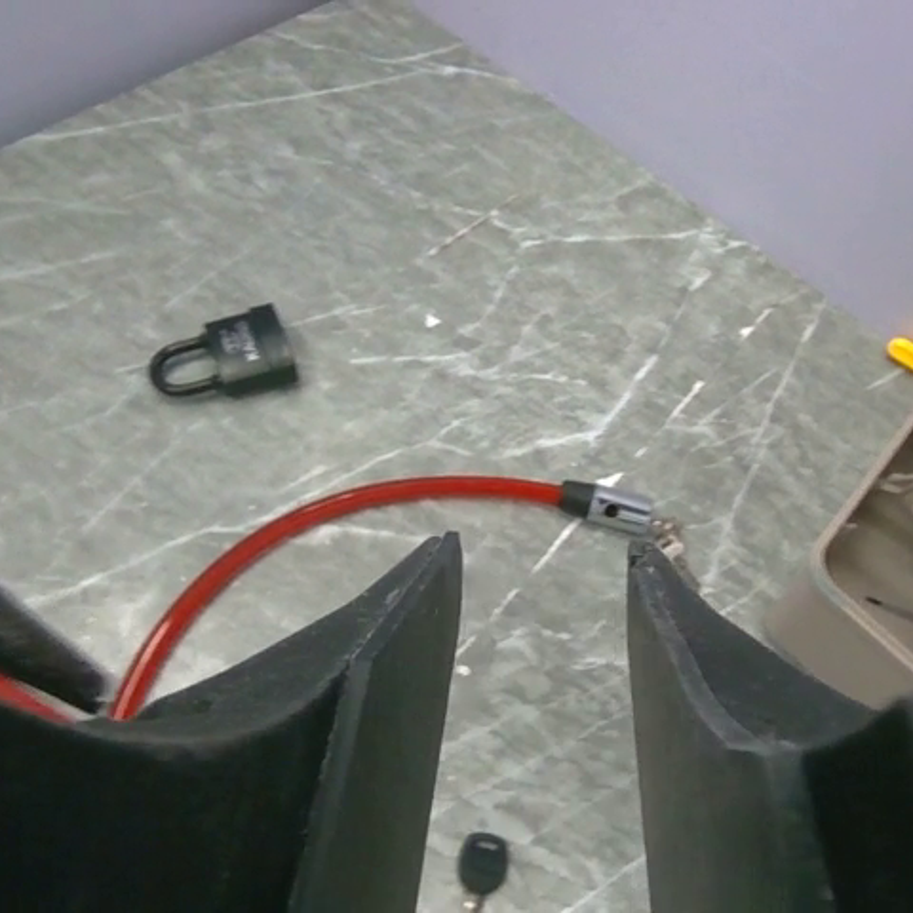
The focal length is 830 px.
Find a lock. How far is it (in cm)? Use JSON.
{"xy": [244, 343], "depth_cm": 53.5}
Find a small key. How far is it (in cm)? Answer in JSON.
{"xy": [485, 851], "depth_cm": 43.7}
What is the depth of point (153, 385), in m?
0.53
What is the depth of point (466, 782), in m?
0.46
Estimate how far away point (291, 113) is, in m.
0.69
